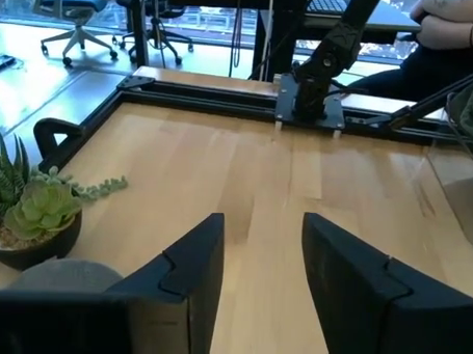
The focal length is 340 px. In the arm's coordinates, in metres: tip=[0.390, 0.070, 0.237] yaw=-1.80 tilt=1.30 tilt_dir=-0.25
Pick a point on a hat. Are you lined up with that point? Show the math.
Hat: at (58, 276)
Going straight down, the gripper lands: below the picture
Gap right in the picture ≈ -0.155 m
Gap up in the picture ≈ 0.118 m
Picture right, in the arm's axes = (cos(yaw), sin(yaw)) = (cos(-1.80), sin(-1.80)) = (-0.227, -0.974)
Picture up, in the arm's axes = (-sin(yaw), cos(yaw)) = (0.974, -0.227)
Move = gap right × picture right + gap up × picture up = -0.155 × (-0.227, -0.974) + 0.118 × (0.974, -0.227) = (0.150, 0.124) m
New position = tip + move = (0.390, 0.070) + (0.150, 0.124) = (0.540, 0.194) m
Distance to move = √(0.150² + 0.124²) = 0.195 m
Lined up (within 0.02 m)? 0.195 ≥ 0.02, so no
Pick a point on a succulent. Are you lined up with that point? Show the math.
Succulent: at (23, 205)
Going straight down, the gripper lands: below the picture
Gap right in the picture ≈ -0.203 m
Gap up in the picture ≈ 0.171 m
Picture right, in the arm's axes = (cos(yaw), sin(yaw)) = (cos(-1.80), sin(-1.80)) = (-0.227, -0.974)
Picture up, in the arm's axes = (-sin(yaw), cos(yaw)) = (0.974, -0.227)
Move = gap right × picture right + gap up × picture up = -0.203 × (-0.227, -0.974) + 0.171 × (0.974, -0.227) = (0.213, 0.159) m
New position = tip + move = (0.390, 0.070) + (0.213, 0.159) = (0.603, 0.229) m
Distance to move = √(0.213² + 0.159²) = 0.266 m
Lined up (within 0.02 m)? 0.266 ≥ 0.02, so no
